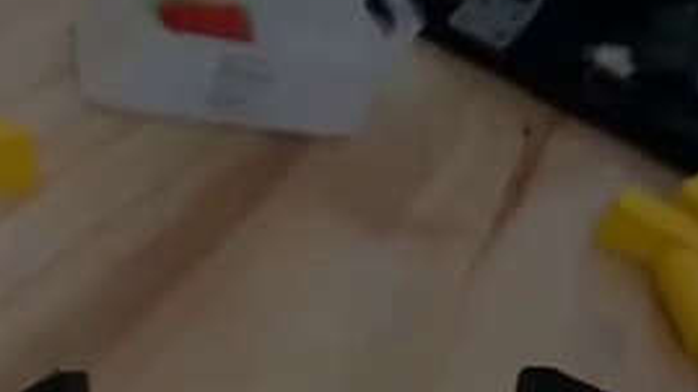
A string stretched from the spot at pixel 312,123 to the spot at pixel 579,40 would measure 0.273 metres.
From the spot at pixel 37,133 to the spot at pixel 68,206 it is 0.059 metres.
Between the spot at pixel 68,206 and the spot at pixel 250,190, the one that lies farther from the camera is the spot at pixel 250,190.
